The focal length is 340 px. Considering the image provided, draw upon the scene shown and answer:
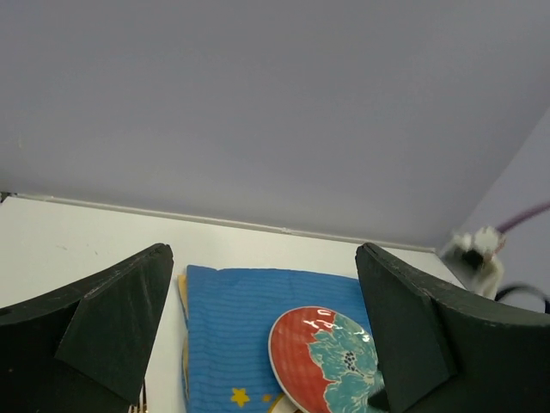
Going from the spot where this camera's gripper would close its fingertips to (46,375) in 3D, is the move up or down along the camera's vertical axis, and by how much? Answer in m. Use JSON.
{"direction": "down", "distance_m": 0.018}

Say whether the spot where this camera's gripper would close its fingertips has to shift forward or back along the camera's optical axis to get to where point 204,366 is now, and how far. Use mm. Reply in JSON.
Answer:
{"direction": "forward", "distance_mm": 320}

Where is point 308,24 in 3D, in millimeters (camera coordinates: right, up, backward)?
(56, 338, -604)

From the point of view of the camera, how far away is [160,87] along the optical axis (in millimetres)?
616

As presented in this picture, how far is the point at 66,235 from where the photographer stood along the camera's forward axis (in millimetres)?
608

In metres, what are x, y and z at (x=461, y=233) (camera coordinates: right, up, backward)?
(0.567, -0.068, -1.025)

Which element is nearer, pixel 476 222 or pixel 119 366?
pixel 119 366

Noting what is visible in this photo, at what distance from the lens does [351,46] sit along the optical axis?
64.2cm

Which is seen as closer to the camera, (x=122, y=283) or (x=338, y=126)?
(x=122, y=283)

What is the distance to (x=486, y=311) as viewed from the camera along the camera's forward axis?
0.07m

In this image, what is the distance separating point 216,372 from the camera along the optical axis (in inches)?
18.67

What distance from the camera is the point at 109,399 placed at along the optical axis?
95 mm

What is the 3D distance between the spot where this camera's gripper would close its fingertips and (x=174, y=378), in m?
0.40

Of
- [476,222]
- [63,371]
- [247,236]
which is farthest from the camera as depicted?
[476,222]

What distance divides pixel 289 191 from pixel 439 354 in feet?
2.43

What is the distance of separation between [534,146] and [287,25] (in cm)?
70.8

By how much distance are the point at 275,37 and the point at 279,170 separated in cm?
27.8

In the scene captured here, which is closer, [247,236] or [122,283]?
[122,283]

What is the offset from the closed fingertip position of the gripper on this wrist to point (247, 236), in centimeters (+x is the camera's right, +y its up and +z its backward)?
(-6.3, -4.2, -64.0)

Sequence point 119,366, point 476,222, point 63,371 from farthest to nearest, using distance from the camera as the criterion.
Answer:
point 476,222 → point 119,366 → point 63,371

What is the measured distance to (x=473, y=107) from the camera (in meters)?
0.78

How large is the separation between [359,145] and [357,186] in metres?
0.11

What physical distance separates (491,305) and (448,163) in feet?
2.91

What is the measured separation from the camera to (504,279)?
2.877ft

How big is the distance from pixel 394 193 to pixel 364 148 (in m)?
0.17

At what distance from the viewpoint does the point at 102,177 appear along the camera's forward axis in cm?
69.6

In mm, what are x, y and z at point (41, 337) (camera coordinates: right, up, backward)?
(-48, -26, -68)
